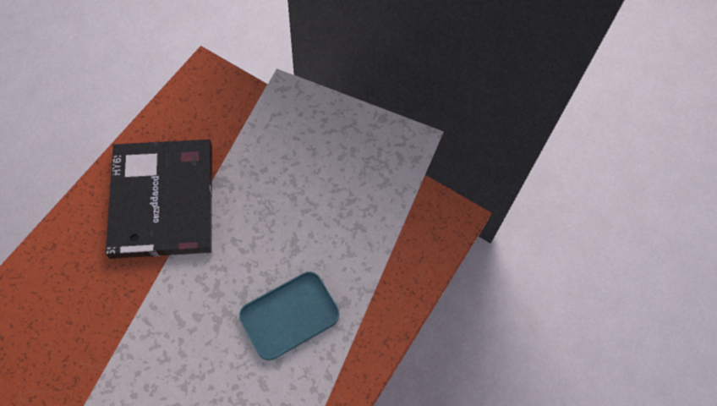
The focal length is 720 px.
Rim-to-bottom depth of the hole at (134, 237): 0.006 m
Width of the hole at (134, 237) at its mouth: 0.011 m
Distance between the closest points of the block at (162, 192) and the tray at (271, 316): 0.090 m
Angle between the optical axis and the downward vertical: 25°
